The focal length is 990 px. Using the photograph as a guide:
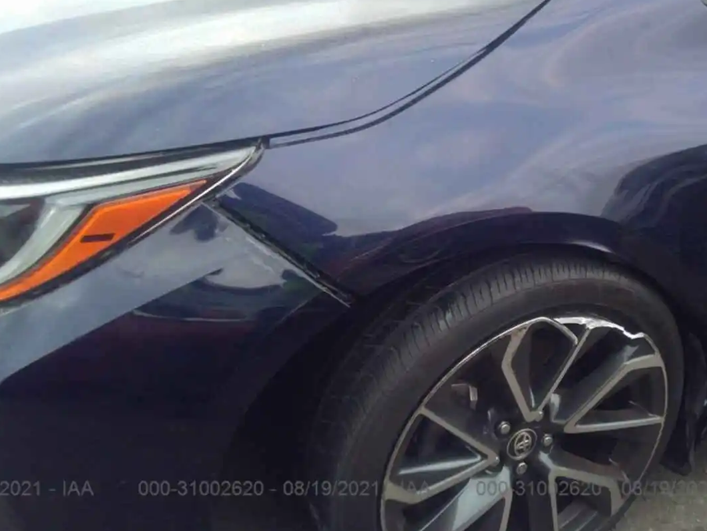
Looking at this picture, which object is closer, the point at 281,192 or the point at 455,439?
the point at 281,192

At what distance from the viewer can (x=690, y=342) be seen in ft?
6.14

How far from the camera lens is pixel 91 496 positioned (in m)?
1.63

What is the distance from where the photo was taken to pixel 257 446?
181cm

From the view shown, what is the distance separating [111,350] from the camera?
4.89ft

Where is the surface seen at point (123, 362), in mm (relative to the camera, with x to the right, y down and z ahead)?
(-334, 141, 1501)

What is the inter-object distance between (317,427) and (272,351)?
0.70 ft

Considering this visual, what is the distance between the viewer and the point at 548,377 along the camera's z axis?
1.76 meters

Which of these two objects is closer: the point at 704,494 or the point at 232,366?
the point at 232,366

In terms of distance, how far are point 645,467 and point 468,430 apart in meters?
0.47

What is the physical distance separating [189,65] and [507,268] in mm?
601

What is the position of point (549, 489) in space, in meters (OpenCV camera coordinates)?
(0.37, 0.43, 1.87)

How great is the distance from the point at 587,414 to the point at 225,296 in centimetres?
76

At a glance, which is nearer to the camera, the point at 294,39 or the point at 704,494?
the point at 294,39

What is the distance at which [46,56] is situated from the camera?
1684mm

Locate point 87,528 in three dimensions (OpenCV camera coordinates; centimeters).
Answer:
(-42, 42, 166)

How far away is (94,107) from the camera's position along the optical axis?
1.54m

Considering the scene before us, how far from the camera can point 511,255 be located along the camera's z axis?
1628 mm

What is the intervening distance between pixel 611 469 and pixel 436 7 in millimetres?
955

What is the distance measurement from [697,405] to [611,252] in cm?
50

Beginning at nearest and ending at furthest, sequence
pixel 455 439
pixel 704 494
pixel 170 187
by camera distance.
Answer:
1. pixel 170 187
2. pixel 455 439
3. pixel 704 494

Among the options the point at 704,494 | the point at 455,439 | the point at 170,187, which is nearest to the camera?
the point at 170,187

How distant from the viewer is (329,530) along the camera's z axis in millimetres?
1769
